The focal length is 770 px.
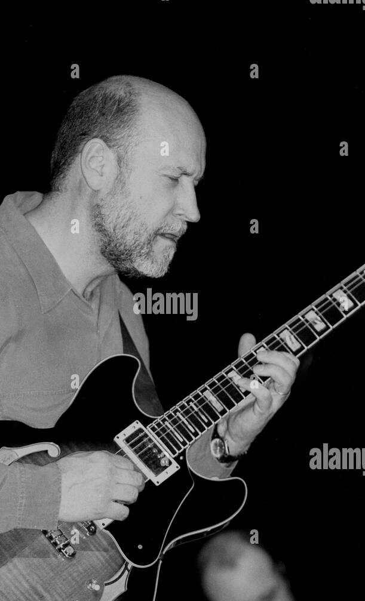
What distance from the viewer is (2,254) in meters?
1.60

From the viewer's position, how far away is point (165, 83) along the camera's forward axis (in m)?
1.73

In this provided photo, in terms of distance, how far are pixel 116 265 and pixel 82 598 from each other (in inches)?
27.0

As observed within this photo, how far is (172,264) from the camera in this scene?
1699 millimetres

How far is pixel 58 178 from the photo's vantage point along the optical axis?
5.44ft

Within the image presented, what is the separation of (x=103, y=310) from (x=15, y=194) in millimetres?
313

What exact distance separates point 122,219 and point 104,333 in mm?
246

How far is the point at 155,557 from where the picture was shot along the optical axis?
155 cm

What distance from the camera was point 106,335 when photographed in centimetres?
164

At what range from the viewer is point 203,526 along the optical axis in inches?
62.6

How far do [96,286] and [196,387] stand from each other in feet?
1.00

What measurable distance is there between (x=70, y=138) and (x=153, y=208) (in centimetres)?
24

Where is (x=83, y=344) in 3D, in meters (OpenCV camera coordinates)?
(-0.21, 0.09, 1.62)

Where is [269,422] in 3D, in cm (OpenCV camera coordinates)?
(19, 27, 167)

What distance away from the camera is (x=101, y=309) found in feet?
5.42

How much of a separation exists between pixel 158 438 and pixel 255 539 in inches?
12.6

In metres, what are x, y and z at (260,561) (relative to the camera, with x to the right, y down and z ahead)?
(0.17, 0.56, 1.65)

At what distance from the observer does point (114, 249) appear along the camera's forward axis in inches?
64.9
